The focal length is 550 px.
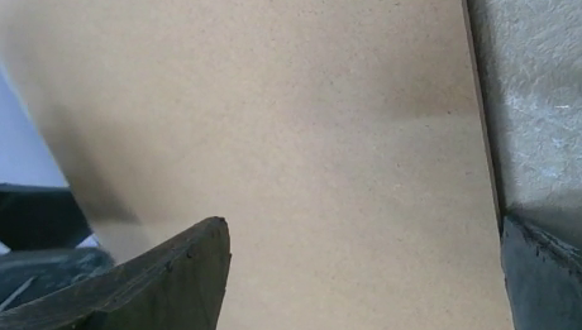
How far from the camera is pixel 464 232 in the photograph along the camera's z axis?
15.3 cm

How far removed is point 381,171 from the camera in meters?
0.164

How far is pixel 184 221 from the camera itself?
0.286 meters

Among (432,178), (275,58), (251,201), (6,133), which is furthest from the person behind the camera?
(6,133)

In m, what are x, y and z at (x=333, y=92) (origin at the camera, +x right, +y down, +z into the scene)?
(0.013, -0.021, 0.160)

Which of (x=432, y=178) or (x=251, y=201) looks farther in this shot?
(x=251, y=201)

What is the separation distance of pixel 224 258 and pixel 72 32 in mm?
165

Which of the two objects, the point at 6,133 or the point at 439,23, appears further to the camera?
the point at 6,133

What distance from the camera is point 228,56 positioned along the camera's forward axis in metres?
0.187

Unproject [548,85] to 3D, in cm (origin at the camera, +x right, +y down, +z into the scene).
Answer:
(5.5, -1.7, 11.1)

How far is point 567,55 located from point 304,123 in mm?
90

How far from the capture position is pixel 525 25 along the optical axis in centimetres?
10.8

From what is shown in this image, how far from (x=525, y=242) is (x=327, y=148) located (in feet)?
0.241

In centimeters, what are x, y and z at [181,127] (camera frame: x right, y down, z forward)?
(-4.4, -1.6, 23.6)

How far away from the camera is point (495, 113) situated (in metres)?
0.127

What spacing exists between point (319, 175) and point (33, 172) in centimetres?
76.0

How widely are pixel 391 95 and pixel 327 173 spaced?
0.149ft

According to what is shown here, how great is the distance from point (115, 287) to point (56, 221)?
1.039ft

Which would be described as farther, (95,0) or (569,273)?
(95,0)

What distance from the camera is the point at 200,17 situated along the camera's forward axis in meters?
0.188

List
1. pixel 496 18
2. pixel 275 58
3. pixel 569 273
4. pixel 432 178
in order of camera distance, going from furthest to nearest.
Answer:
1. pixel 275 58
2. pixel 432 178
3. pixel 496 18
4. pixel 569 273

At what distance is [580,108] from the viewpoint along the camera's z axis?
0.108 m

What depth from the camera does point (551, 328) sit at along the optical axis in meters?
0.102
